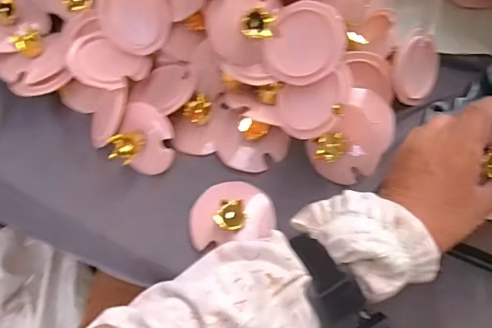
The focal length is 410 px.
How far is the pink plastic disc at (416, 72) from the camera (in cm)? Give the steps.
Endpoints: (416, 30), (416, 105)
Real size ≈ 7.7 cm
Size in the image = 105 − 30 = 75 px
Distance from the camera = focal length × real size / size in the image = 410 × 7.7 / 75 = 42.1 cm
